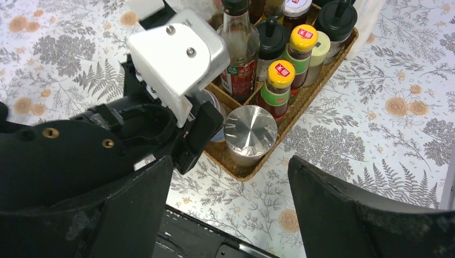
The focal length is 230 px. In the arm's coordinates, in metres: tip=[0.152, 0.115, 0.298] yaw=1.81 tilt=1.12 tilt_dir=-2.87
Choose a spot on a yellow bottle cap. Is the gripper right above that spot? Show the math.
Yellow bottle cap: pixel (303, 34)
Where the gripper would land: (240, 178)
Error right in the picture: about 0.085 m
Error up in the picture: about 0.166 m
Picture right, in the arm's axes = (cos(yaw), sin(yaw)) = (cos(1.81), sin(1.81)) = (-0.237, 0.972)
Picture up, in the arm's axes = (-sin(yaw), cos(yaw)) = (-0.972, -0.237)
Move = error right * picture right + error up * picture up = 0.085 * (-0.237, 0.972) + 0.166 * (-0.972, -0.237) = (-0.181, 0.043) m
Target = tip + move = (0.152, 0.115) + (-0.181, 0.043) = (-0.029, 0.158) m
Length of the move = sqrt((-0.181)^2 + 0.043^2) = 0.186 m
Lined up (within 0.02 m)? 0.186 >= 0.02, so no
